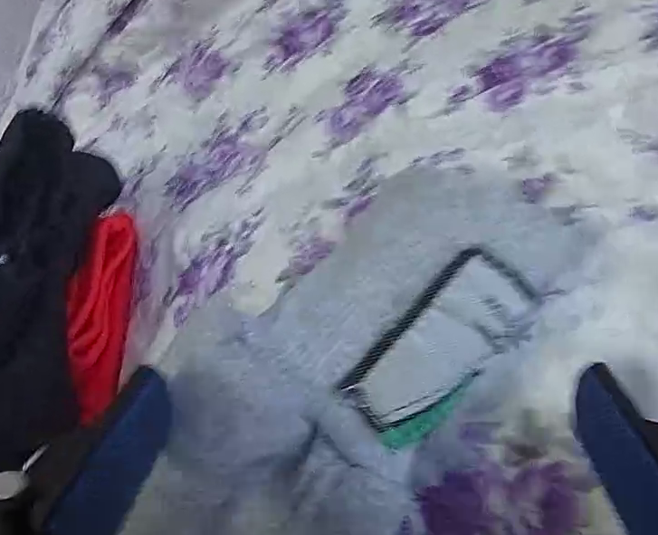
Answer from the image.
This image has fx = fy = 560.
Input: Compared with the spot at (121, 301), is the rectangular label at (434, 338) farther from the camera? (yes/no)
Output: no
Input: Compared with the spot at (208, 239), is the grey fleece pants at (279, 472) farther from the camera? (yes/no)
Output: no
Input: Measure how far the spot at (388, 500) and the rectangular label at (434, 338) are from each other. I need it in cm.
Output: 4.4
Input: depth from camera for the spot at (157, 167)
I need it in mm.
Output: 355
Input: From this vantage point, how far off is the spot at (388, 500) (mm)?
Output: 135
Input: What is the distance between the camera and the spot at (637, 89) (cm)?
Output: 15.2
